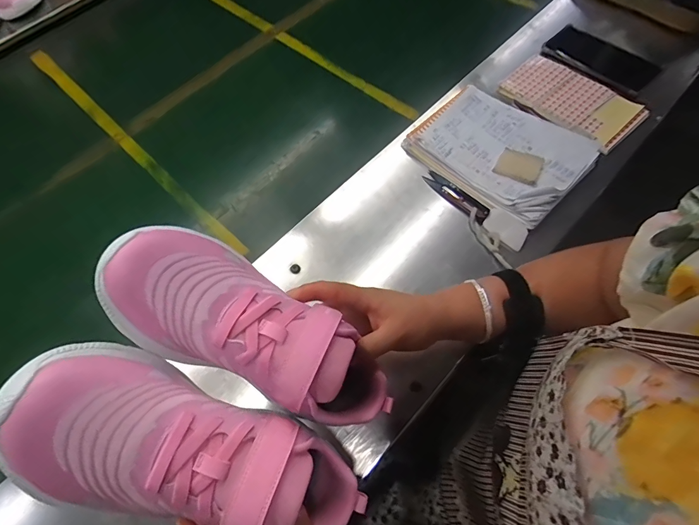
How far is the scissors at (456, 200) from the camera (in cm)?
49.9
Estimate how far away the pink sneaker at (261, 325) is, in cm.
28.4
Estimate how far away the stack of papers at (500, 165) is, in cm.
52.2
